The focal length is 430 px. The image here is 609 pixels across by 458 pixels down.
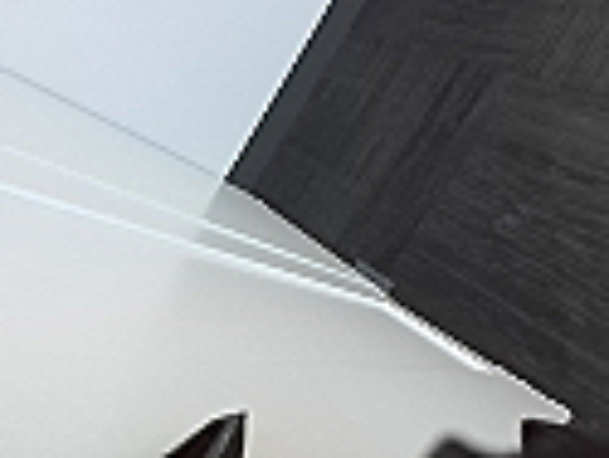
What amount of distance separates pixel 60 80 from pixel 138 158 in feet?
0.842

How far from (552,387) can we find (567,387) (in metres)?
0.022

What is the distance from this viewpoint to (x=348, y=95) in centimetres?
115.0

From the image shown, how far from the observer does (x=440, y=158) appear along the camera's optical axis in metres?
0.938

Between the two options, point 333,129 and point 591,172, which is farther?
point 333,129

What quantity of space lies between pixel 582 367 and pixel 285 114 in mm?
934

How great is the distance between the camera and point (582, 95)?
2.619 feet

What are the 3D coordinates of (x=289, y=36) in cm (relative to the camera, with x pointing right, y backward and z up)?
(-3.8, -114.9, 51.8)

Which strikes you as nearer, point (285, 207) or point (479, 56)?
point (479, 56)

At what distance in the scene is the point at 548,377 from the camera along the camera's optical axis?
2.324ft

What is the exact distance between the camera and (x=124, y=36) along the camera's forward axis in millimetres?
929

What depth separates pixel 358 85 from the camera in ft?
3.740

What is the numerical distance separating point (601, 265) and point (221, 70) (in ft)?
3.051

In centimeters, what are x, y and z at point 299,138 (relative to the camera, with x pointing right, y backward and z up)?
(-1.3, -121.8, 25.7)

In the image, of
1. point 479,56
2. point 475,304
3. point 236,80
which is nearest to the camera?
point 475,304

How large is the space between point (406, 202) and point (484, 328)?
1.046 ft

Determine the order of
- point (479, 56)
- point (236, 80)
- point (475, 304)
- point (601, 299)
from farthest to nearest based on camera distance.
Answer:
1. point (236, 80)
2. point (479, 56)
3. point (475, 304)
4. point (601, 299)

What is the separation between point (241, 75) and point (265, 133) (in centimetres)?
17.7

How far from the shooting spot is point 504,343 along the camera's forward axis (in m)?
0.763

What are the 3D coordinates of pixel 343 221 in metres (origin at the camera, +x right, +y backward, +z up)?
(0.097, -1.047, 0.018)

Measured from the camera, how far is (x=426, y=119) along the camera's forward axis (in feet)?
3.235

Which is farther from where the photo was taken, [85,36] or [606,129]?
[85,36]

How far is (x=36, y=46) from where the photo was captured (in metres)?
0.853
